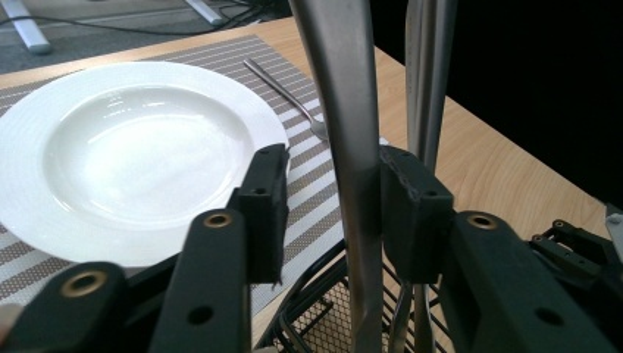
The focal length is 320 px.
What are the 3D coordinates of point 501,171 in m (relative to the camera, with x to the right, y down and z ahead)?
(0.237, -0.007, 0.395)

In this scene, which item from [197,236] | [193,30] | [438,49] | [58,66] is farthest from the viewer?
[193,30]

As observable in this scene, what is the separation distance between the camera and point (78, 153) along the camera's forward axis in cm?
24.9

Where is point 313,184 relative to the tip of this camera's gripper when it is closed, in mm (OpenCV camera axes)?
(-3, 12, 199)

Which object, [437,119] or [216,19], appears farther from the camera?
[216,19]

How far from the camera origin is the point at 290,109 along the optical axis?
0.37 m

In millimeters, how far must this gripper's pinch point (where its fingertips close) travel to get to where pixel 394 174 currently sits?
30

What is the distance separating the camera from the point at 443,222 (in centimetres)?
7.6

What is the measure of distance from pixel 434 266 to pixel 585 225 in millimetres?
409

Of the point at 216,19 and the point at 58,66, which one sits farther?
the point at 216,19

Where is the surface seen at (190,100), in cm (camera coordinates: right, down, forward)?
(-11.7, -7.3, 30.6)

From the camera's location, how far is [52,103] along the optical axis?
252 mm

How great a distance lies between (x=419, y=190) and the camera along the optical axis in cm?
7.5

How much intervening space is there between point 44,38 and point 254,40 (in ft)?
4.43

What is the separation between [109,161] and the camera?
10.19 inches

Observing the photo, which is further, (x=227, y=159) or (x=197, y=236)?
(x=227, y=159)

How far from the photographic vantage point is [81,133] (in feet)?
0.84

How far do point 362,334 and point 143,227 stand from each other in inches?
7.32

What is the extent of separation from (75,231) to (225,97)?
17.0 centimetres

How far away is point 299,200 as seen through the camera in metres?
0.29

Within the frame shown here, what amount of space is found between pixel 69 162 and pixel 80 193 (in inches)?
1.16

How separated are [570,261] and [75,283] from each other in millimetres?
304

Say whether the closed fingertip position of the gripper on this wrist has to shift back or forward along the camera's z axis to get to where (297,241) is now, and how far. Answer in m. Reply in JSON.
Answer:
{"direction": "forward", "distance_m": 0.155}

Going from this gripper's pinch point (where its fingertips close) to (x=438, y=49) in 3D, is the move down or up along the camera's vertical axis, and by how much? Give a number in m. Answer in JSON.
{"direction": "up", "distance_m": 0.032}

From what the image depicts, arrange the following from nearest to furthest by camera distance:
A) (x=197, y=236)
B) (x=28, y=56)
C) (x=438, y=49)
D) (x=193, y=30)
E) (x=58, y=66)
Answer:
(x=197, y=236), (x=438, y=49), (x=58, y=66), (x=28, y=56), (x=193, y=30)

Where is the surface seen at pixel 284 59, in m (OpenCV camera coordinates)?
(-0.037, -0.159, 0.434)

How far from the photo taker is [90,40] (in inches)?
55.12
